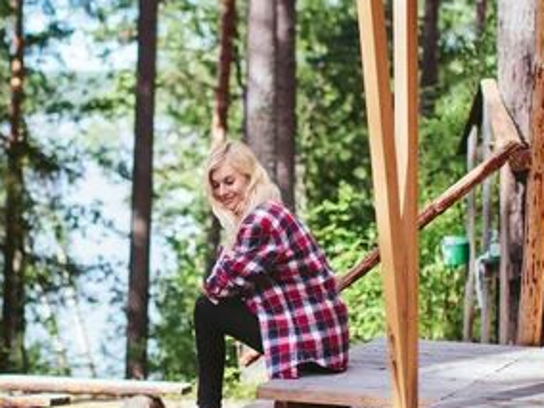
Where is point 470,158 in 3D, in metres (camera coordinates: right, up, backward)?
(1.42, 0.33, -9.14)

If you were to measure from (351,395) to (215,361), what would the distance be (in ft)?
2.49

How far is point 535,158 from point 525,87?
4.93 ft

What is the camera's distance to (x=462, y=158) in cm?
1237

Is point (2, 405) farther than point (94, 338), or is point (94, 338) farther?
point (94, 338)

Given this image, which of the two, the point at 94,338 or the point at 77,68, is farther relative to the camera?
the point at 94,338

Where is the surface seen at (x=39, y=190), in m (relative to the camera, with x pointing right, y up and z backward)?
(-3.86, 0.22, -20.66)

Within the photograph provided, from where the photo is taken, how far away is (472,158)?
9.16 m

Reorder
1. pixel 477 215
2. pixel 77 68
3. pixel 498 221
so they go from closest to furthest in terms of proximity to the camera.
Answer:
1. pixel 498 221
2. pixel 477 215
3. pixel 77 68

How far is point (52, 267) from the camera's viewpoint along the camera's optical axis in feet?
69.7

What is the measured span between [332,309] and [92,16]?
14684 millimetres

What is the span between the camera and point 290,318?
573cm

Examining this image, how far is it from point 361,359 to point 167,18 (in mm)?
22200

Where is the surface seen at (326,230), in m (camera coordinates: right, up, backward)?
(0.54, -0.27, -12.51)

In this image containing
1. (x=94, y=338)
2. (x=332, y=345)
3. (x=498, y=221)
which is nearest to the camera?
(x=332, y=345)

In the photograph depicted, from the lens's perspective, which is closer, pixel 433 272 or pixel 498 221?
pixel 498 221

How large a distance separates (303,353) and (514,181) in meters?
3.47

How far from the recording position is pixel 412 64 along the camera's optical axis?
473 centimetres

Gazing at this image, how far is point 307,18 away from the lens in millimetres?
25893

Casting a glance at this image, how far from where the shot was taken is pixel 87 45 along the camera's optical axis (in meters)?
25.4

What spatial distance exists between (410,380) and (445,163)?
7.96 metres

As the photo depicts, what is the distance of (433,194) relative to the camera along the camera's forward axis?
1244cm

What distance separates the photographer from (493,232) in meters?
10.2
